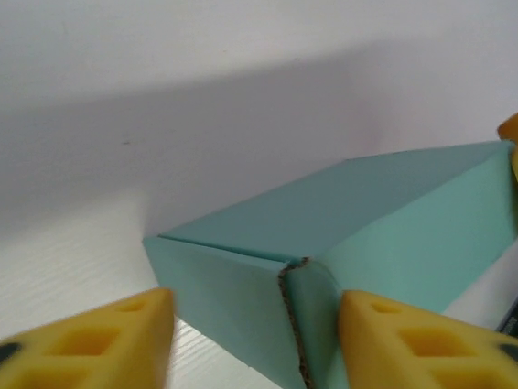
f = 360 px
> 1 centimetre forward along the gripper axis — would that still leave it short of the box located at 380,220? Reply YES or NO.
YES.
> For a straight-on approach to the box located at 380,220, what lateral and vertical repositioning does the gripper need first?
Right by 3.4 centimetres / up by 1.3 centimetres.
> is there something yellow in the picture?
yes
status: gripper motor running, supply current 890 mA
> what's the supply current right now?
890 mA
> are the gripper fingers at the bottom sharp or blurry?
blurry
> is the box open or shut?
shut
